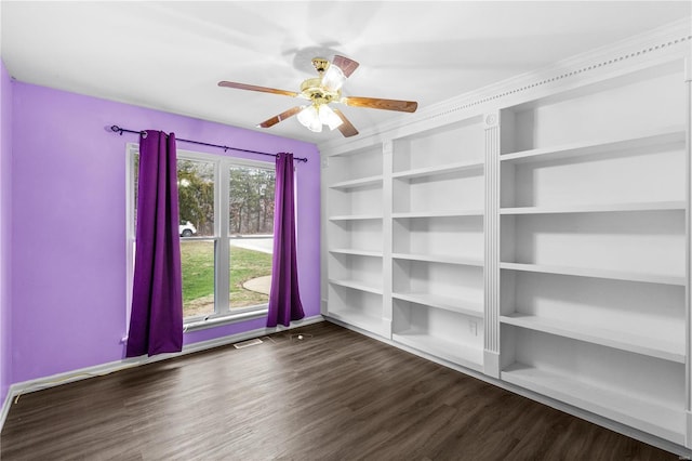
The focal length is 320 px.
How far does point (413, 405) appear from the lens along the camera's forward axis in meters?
2.46

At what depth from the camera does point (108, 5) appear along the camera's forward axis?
1.72m

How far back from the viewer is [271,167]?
4152 mm

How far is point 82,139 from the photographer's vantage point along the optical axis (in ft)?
9.37

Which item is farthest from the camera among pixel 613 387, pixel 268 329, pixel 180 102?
pixel 268 329

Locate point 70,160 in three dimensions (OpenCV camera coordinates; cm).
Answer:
(-243, -62, 280)

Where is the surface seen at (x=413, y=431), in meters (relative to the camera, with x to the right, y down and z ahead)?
(0.46, 1.37, 2.16)

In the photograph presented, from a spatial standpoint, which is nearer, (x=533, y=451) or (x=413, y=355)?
(x=533, y=451)

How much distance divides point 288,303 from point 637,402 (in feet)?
10.9

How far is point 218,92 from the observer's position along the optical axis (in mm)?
2846

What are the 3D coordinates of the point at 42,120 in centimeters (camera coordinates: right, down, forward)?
(-257, -93, 268)

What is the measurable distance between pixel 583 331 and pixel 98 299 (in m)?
4.07

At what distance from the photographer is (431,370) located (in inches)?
120

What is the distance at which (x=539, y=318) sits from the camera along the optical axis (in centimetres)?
265

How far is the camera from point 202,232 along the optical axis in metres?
3.68

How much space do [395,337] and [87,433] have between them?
9.02 feet

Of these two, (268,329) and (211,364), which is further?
(268,329)

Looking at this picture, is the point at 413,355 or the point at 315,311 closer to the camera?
the point at 413,355

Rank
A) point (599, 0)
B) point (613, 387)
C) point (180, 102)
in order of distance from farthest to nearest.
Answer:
point (180, 102) → point (613, 387) → point (599, 0)

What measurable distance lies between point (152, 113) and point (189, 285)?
1.89 metres

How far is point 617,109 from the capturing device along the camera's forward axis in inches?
91.1

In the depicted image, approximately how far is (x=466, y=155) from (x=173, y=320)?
3423 millimetres

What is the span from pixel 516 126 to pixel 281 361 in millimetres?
3183
